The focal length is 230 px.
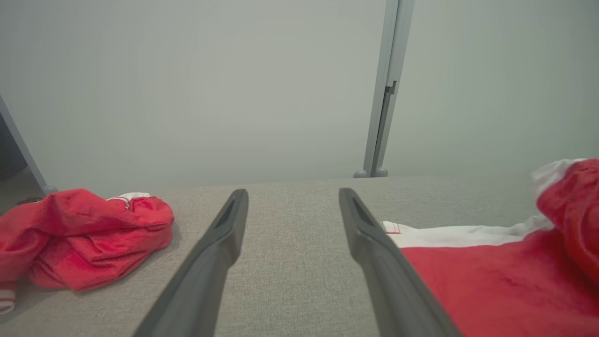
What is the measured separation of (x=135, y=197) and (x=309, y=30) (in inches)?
20.53

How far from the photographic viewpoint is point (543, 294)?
183mm

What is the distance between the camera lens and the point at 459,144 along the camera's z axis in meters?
0.736

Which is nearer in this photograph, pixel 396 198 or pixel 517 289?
pixel 517 289

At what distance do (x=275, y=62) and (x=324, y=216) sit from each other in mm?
442

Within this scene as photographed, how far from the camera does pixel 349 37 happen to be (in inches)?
22.29

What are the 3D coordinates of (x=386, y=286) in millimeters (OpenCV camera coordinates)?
(24, 30, 63)

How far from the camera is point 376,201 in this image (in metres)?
0.352

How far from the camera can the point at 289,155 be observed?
2.269 ft

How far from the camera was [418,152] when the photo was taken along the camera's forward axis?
2.431ft

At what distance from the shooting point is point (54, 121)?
0.573 m

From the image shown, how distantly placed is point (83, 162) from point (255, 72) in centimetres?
55.4

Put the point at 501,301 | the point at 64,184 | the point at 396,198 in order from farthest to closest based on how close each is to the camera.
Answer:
the point at 64,184, the point at 396,198, the point at 501,301

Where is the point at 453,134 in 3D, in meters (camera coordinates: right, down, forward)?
(0.482, -0.140, 0.719)

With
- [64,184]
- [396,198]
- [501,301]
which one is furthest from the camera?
[64,184]

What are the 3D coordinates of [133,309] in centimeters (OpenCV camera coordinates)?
(-14.7, 11.6, 19.6)

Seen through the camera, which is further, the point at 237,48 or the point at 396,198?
the point at 237,48

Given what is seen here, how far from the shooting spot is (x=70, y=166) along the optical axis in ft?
2.074

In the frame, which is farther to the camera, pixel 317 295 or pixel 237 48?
pixel 237 48

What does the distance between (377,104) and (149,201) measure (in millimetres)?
601

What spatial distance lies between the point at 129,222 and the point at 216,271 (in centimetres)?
20.6

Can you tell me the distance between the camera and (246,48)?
55.5 centimetres

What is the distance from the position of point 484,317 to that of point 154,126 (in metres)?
0.735
